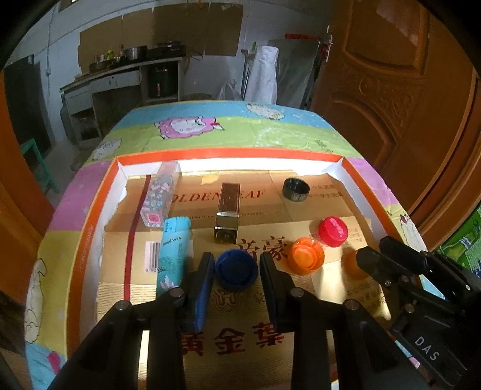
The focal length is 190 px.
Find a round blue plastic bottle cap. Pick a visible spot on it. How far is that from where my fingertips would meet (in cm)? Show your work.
Where the fingertips would meet: pixel (238, 257), depth ≈ 13.1 cm
Round blue plastic bottle cap: pixel (236, 268), depth ≈ 12.6 cm
Ahead = object depth − fingertip depth = 12.6 − 13.1 = -0.5 cm
Right of the fingertips ≈ -0.1 cm
Down from the fingertips ≈ 0.7 cm
Straight-line distance = √(ahead² + right² + down²) = √((-0.5)² + (-0.1)² + 0.7²) = 0.9 cm
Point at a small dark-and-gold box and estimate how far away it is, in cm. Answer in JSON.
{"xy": [226, 225], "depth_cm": 13.8}
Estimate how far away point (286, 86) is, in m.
1.256
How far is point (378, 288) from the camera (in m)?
0.133
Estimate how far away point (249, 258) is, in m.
0.129
